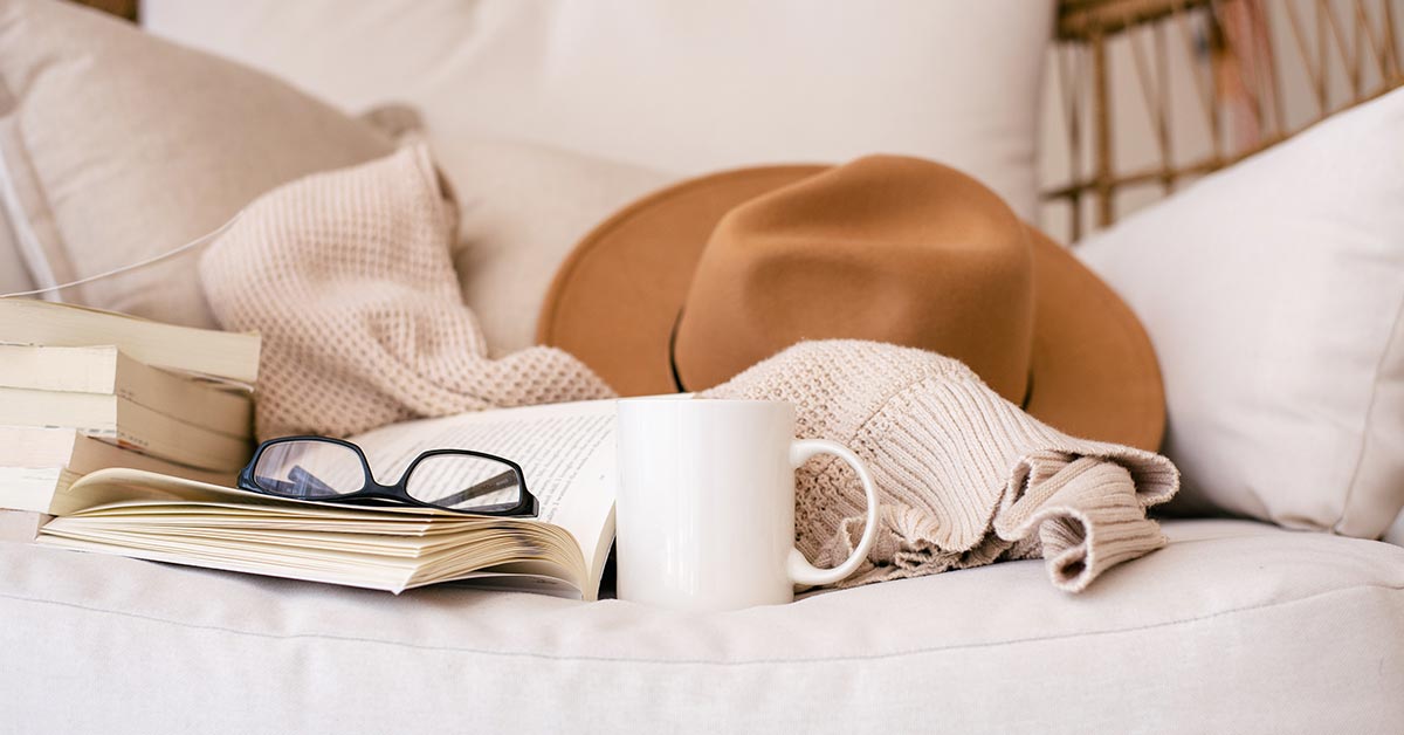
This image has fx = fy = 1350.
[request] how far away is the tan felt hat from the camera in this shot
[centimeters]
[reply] 80.5 cm
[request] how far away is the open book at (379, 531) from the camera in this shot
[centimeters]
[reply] 55.1 cm
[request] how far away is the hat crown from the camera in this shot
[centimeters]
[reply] 80.2 cm
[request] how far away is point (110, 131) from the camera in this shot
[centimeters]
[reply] 88.0 cm
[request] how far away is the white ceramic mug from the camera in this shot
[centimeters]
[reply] 58.0 cm
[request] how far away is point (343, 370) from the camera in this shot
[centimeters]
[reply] 83.3 cm
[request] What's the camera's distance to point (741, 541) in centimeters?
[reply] 58.4 cm
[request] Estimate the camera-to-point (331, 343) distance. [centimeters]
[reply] 82.4 cm
